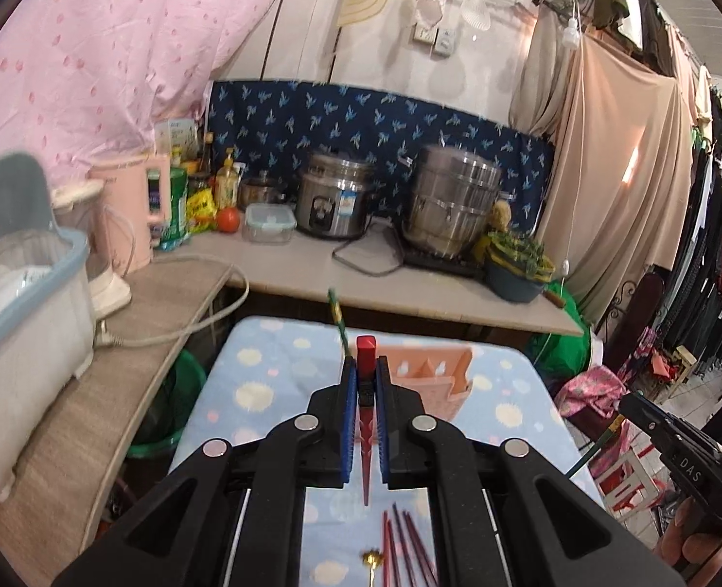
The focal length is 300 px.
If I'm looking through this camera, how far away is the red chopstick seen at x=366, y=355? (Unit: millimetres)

115 millimetres, roughly.

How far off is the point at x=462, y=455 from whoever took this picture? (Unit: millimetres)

It's about 60 millimetres away.

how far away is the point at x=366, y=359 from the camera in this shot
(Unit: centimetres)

Approximately 11.5 centimetres.

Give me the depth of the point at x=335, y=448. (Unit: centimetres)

I'd say 7.1 centimetres.

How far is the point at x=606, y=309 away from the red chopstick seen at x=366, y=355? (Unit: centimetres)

Roughly 153.2 centimetres in a straight line.

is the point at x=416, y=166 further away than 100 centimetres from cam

No

